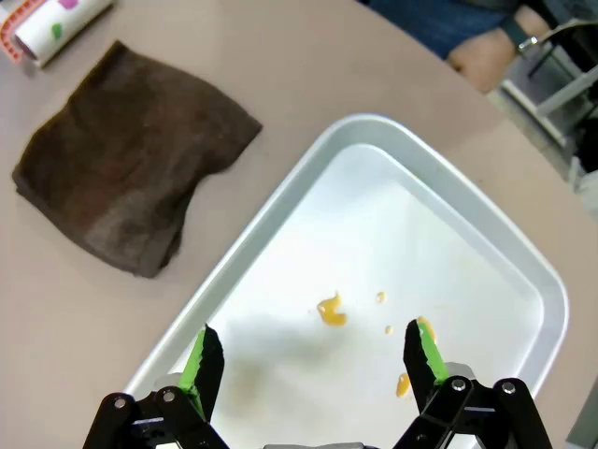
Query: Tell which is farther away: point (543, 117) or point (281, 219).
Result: point (543, 117)
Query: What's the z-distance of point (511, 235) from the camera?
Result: 26.6cm
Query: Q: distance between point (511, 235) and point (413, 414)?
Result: 17.8cm
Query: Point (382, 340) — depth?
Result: 25.0cm
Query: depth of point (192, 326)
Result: 21.8cm
